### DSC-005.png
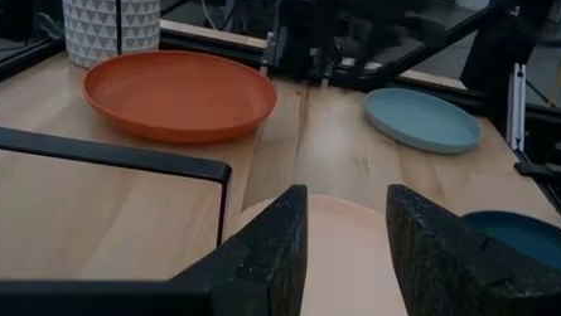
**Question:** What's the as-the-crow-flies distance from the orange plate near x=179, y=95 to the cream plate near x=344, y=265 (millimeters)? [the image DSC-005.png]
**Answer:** 286 mm

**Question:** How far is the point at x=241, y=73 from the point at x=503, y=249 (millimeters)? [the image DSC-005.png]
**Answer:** 493 mm

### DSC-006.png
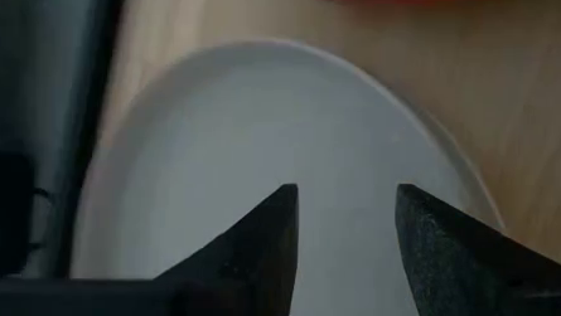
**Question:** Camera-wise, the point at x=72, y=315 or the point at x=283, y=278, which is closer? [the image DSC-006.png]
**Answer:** The point at x=72, y=315

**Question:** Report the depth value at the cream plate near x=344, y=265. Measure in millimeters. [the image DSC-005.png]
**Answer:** 375 mm

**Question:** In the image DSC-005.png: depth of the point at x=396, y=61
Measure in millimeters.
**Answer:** 740 mm

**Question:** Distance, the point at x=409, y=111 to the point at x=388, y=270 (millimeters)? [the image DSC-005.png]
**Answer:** 384 mm

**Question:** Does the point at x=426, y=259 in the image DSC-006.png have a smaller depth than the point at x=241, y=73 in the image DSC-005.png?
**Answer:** Yes

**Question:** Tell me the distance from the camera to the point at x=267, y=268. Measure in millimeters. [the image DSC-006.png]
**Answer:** 69 mm

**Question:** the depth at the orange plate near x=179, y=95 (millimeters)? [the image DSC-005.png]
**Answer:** 509 mm

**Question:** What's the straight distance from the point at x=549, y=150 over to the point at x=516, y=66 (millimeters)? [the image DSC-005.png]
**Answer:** 194 mm

